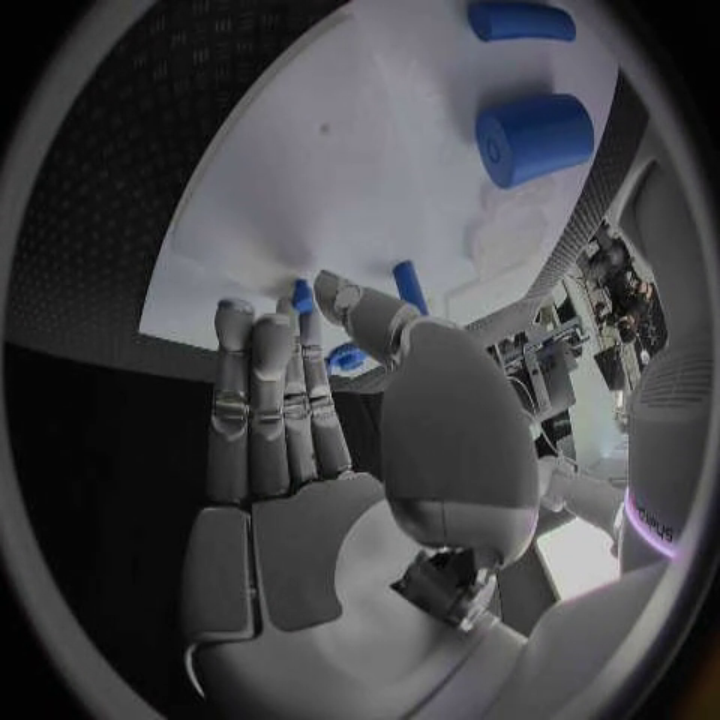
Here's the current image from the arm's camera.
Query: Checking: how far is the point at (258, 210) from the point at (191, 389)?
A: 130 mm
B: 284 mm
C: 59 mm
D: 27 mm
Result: B
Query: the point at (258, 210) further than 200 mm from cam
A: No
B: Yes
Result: A
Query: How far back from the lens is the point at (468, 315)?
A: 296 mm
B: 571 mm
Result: A
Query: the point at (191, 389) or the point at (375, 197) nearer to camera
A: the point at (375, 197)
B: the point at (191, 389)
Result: A
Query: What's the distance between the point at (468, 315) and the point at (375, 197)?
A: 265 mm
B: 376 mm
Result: A
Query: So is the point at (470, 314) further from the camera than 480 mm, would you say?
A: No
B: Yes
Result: A
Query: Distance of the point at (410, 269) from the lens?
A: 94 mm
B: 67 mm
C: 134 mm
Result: C
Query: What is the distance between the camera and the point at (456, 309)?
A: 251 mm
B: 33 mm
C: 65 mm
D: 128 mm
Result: A
